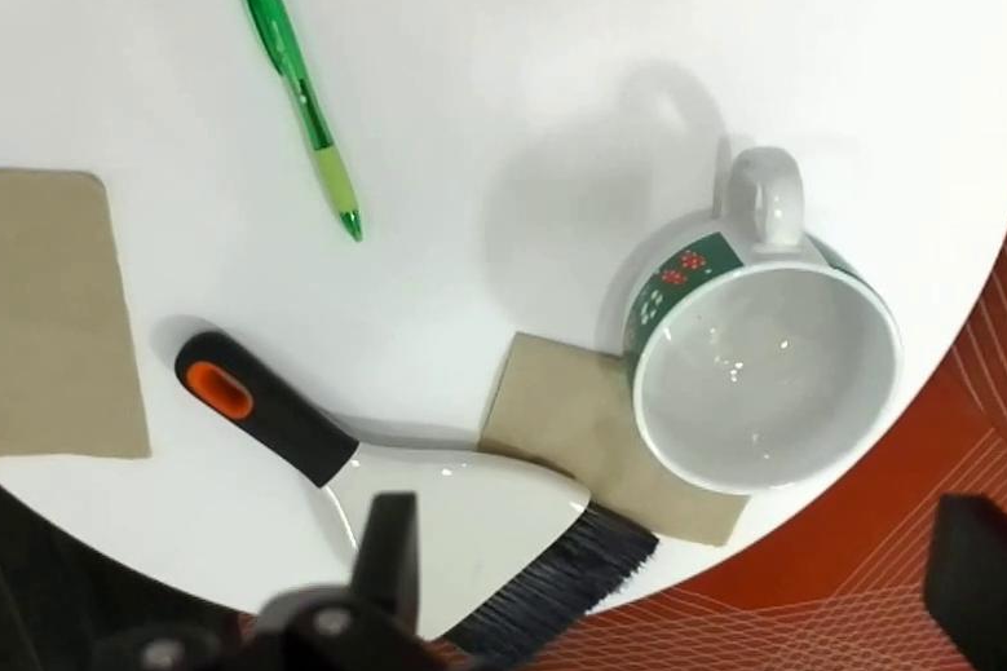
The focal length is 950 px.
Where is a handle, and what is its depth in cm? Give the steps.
Pixel: (229, 380)
Endpoints: (185, 344), (340, 469)
Apparent span = √((340 - 185)² + (469 - 344)²) = 199 px
Real span ≈ 10.0 cm
Distance from the camera = focal length · real span / apparent span = 950 · 10.0 / 199 = 47.7 cm
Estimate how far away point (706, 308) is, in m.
0.485
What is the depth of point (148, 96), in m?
0.428
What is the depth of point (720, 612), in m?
0.981
